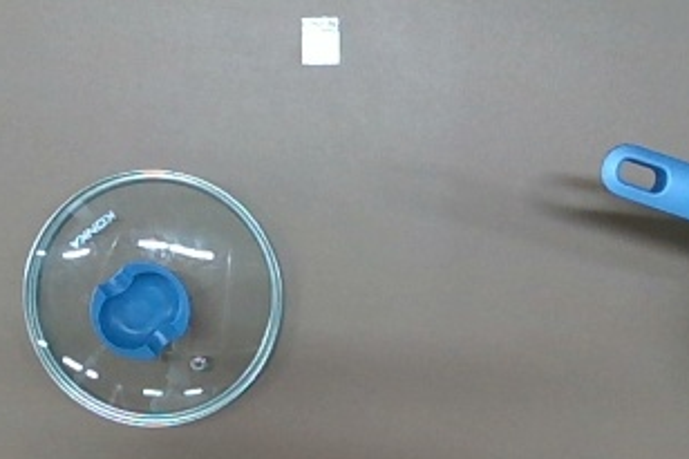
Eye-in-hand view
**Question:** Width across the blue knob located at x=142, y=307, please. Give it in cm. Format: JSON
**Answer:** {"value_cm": 5.8}

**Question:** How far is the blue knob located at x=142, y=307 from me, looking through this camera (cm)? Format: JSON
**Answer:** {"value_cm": 53.7}

